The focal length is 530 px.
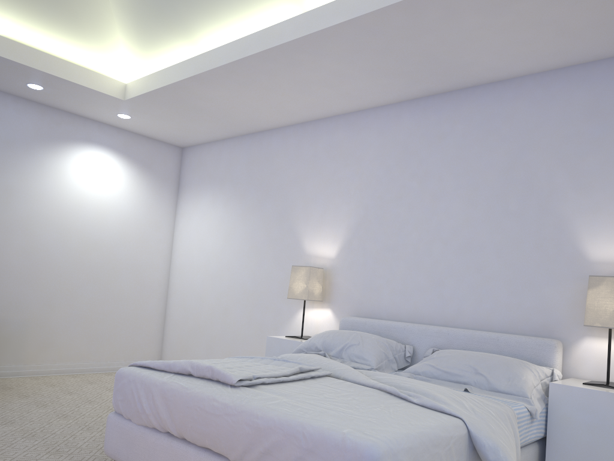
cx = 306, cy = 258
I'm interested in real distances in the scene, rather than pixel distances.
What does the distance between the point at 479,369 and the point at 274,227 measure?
2.49 m

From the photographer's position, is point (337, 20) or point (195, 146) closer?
point (337, 20)

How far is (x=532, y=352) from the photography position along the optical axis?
310 cm

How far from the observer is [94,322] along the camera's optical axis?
209 inches

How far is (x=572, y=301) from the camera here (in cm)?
315

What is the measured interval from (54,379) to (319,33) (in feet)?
12.4

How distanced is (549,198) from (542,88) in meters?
0.73

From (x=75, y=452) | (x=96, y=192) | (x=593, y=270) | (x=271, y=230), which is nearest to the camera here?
(x=75, y=452)

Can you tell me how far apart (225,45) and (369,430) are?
2929 mm

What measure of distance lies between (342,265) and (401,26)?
1923 millimetres

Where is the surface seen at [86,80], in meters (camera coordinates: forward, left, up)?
(4.37, 1.82, 1.47)

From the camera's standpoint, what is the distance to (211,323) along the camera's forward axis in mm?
5364

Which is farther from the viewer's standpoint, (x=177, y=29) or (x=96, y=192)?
(x=96, y=192)

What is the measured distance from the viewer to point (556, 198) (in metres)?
3.27

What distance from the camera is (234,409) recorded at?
206 centimetres

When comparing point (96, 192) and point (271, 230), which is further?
point (96, 192)

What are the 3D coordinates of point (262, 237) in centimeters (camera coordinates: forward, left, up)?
(501, 42, 20)

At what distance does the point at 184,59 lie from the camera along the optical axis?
422 centimetres

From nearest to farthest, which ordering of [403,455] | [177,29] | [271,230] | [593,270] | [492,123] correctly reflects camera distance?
[403,455] < [593,270] < [492,123] < [177,29] < [271,230]

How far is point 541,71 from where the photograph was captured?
11.2 ft

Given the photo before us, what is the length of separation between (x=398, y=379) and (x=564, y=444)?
92cm

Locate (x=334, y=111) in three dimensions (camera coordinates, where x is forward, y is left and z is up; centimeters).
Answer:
(446, -23, 124)

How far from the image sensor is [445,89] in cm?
381
